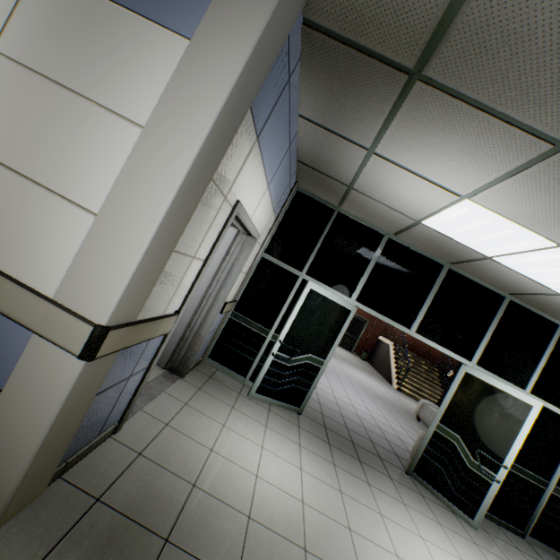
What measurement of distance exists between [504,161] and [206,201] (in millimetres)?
2152

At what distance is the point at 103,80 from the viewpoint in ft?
4.81

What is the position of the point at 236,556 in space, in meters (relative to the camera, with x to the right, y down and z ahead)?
(-0.29, 1.84, 1.90)

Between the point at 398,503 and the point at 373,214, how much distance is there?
384 cm

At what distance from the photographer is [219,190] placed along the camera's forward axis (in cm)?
197

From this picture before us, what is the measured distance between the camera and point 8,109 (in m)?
1.48

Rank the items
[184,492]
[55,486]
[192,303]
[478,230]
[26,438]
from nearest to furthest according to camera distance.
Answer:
[26,438]
[55,486]
[184,492]
[478,230]
[192,303]

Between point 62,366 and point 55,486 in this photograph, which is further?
point 55,486

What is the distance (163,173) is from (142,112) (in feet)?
1.13

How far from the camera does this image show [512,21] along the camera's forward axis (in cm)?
131

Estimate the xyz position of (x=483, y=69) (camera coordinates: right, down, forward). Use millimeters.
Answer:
(1108, -1148, 1564)

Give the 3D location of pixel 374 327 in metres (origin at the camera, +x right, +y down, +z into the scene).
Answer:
(5.75, 2.89, 17.49)

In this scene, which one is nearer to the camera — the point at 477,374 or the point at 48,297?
the point at 48,297

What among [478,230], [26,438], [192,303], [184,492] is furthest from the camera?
[192,303]

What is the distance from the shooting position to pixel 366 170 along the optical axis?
3179mm

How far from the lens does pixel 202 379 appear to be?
4.09 m

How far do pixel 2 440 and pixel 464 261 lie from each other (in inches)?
200

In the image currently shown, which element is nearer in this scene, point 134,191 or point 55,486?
point 134,191

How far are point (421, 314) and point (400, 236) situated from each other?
4.32 feet

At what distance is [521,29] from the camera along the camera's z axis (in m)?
1.32

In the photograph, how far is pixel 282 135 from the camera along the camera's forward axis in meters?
2.70

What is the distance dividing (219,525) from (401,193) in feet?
11.5

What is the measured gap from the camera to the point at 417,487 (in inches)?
168
